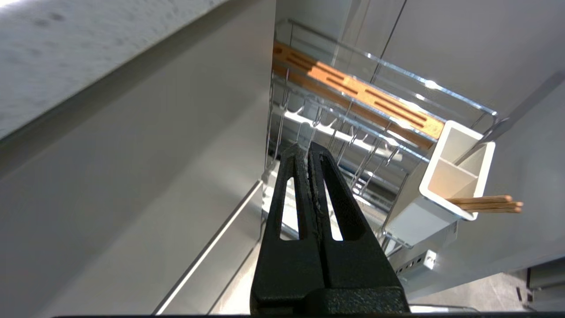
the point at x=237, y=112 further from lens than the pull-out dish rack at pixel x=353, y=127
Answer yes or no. No
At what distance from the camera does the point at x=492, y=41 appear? 49.5 cm
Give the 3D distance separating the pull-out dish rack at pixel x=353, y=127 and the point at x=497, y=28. 28.7 cm
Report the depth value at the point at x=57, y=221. 18.3 cm
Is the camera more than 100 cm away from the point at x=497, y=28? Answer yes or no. No
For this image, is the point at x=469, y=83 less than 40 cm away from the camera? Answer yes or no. No
